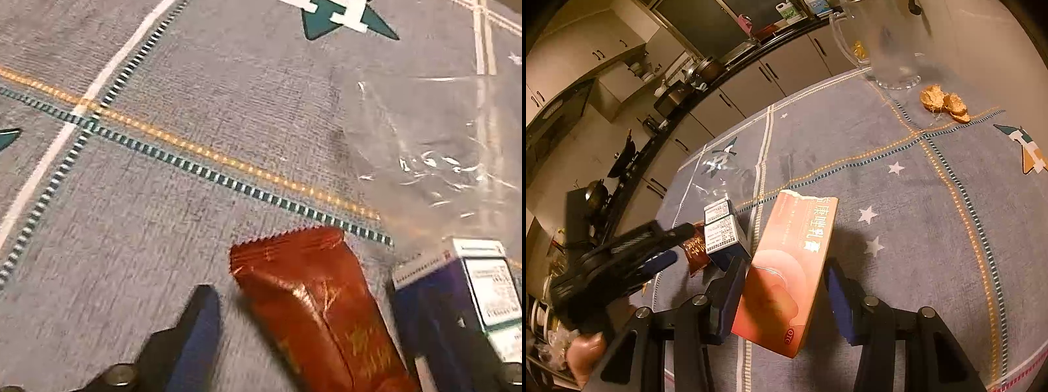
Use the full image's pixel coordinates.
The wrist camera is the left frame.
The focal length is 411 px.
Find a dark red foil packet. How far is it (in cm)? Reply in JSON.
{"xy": [322, 337], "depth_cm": 12.1}
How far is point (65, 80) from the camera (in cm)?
17.1
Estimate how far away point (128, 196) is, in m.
0.15
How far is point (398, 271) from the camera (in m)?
0.16
